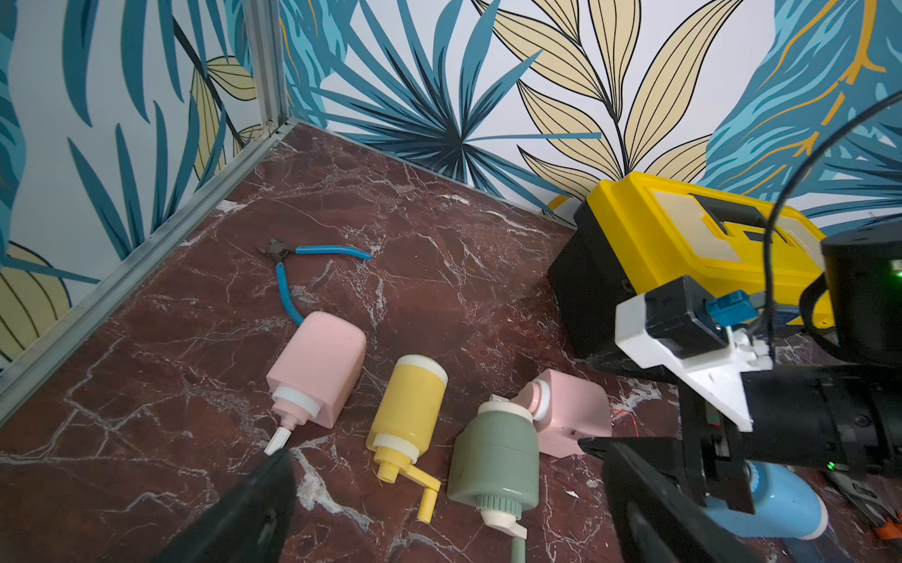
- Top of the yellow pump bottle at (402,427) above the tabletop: 3.4 in
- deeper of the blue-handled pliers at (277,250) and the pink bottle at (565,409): The blue-handled pliers
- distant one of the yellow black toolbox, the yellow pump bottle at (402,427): The yellow black toolbox
